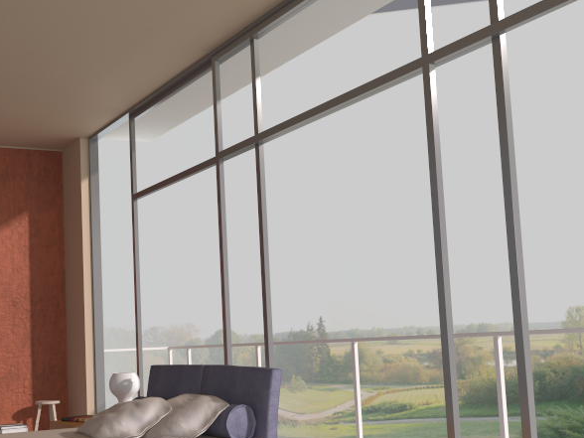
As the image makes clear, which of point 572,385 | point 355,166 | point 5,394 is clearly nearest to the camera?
point 5,394

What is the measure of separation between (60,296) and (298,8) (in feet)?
15.0

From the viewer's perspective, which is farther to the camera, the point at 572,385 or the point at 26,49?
the point at 572,385

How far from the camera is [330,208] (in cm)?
2526

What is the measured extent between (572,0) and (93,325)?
5845mm

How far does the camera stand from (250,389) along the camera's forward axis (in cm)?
482

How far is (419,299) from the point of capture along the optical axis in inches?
968

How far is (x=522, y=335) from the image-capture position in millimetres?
3815

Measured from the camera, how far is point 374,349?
2457cm

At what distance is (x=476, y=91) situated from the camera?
25143 millimetres

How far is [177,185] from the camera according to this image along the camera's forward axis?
2595cm

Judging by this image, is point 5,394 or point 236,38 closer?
point 236,38

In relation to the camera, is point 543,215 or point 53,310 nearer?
point 53,310

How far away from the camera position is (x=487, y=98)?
82.3 ft

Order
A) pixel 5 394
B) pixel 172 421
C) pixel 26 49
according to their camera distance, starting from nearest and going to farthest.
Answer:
pixel 172 421, pixel 26 49, pixel 5 394

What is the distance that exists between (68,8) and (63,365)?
174 inches

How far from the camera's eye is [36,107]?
7404mm

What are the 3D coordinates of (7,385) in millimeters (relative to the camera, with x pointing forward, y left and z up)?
(8333, 2768, -1625)

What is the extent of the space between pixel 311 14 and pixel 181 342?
20.4 m

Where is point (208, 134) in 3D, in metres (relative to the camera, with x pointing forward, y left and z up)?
(26.03, 2.49, 2.49)

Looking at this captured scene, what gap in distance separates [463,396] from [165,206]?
1001 centimetres

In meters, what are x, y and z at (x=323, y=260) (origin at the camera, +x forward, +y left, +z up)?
(25.08, -0.87, -1.19)

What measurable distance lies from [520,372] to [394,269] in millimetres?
21064
